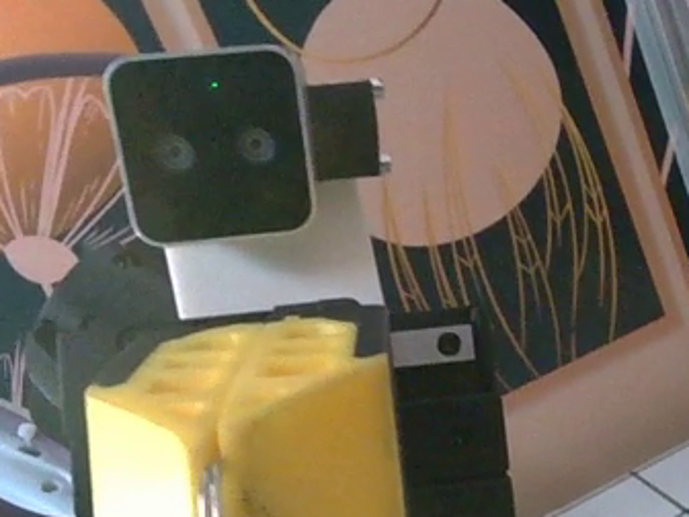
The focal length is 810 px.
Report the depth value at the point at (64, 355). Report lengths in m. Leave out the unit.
0.194
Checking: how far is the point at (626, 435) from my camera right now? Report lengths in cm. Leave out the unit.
81.2
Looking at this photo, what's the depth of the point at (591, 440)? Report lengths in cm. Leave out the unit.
80.7
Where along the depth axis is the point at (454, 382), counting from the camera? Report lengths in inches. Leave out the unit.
7.7
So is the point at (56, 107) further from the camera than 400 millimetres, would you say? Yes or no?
Yes
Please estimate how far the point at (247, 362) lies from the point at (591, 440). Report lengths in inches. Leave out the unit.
29.0
